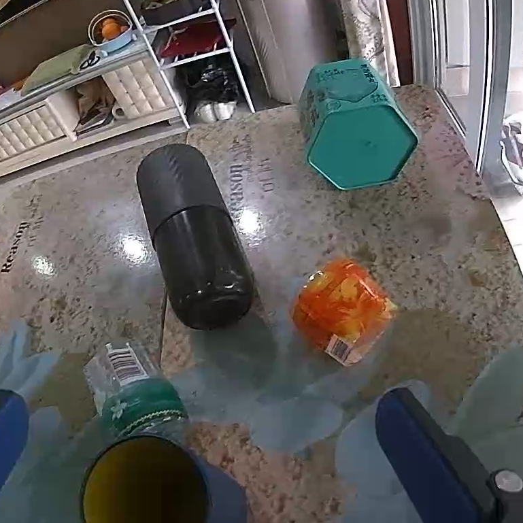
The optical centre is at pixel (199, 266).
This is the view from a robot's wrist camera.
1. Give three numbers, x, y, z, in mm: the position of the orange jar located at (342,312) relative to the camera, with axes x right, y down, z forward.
(91, 27, 265)
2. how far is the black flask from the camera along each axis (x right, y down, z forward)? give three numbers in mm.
(-4, -17, 331)
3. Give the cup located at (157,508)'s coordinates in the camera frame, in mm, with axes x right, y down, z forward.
(-32, 163, 255)
